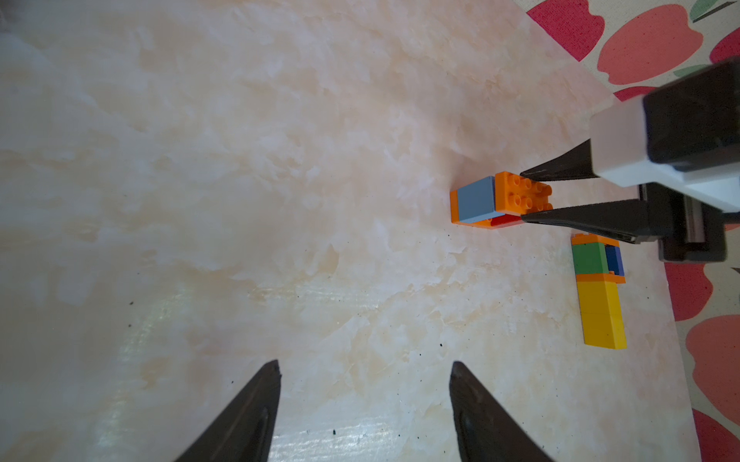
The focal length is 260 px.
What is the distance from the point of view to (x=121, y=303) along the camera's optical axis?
0.14 metres

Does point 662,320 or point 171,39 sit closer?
point 171,39

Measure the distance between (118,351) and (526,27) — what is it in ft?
2.01

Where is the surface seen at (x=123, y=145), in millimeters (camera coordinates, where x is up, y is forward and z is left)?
(43, 148, 138)

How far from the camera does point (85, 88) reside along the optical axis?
14.4cm

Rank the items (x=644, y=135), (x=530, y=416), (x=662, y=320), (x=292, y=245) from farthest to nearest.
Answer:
1. (x=662, y=320)
2. (x=530, y=416)
3. (x=292, y=245)
4. (x=644, y=135)

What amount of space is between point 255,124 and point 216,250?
0.287 ft

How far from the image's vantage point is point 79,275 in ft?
0.43

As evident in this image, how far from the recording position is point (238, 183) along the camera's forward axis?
17.4 cm

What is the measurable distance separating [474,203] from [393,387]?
16.2cm

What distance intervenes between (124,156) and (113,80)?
0.145ft

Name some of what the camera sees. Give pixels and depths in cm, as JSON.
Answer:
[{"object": "smooth light-blue block", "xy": [475, 199], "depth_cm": 23.8}]

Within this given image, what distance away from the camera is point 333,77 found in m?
0.23

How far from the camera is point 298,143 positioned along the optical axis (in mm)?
199

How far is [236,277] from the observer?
6.44 inches

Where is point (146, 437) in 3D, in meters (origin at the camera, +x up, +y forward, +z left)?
(-0.101, 0.132, 0.111)

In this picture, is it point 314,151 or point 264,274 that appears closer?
point 264,274

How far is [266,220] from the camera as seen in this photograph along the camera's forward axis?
0.584ft
